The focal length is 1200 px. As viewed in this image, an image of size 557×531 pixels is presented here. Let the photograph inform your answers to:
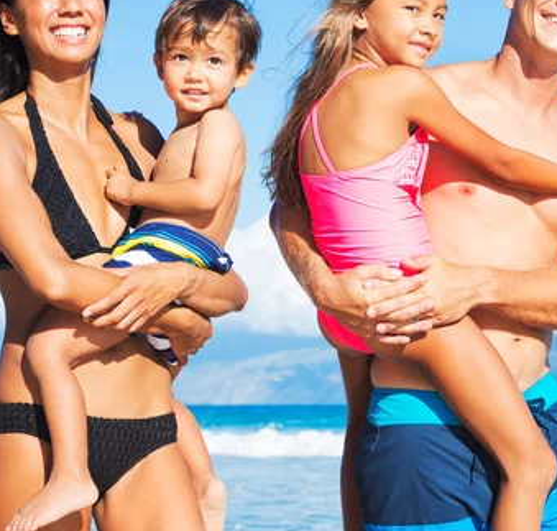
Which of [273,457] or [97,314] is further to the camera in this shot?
[273,457]

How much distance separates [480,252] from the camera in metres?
3.61

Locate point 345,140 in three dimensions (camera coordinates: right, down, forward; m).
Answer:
(0.19, -0.36, 3.47)

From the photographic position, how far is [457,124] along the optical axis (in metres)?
3.45

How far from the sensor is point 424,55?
12.2 ft

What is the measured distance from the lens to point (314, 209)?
358 centimetres

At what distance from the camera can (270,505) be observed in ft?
46.4

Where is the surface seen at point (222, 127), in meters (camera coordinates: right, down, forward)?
(-0.18, -0.44, 3.85)

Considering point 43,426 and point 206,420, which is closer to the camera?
point 43,426

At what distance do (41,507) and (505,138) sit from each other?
5.74ft

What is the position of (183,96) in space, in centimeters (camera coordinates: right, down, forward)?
(-31, -56, 401)

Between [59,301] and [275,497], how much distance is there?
1254 centimetres

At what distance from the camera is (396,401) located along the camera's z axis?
350 cm

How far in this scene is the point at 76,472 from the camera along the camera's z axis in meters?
3.21

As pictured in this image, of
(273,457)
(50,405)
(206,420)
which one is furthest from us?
(206,420)

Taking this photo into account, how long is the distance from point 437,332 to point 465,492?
47 centimetres

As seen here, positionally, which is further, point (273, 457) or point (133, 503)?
point (273, 457)

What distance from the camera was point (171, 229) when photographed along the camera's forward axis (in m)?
3.55

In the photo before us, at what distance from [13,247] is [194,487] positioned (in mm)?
944

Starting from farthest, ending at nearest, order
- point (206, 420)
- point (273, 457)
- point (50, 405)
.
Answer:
point (206, 420), point (273, 457), point (50, 405)

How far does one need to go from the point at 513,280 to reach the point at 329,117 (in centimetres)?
72

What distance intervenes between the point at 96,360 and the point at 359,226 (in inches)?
33.0

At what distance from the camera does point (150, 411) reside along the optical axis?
351 cm
